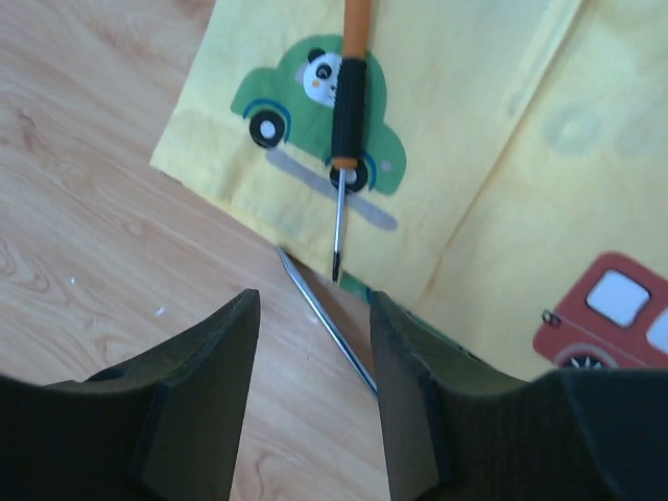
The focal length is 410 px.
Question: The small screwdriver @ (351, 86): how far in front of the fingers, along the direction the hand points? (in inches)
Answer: 3.3 in.

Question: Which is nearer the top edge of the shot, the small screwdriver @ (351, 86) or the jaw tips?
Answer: The small screwdriver @ (351, 86).

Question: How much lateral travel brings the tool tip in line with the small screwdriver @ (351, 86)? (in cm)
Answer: Right 1.5 cm.

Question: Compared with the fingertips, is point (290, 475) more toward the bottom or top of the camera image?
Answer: Bottom.

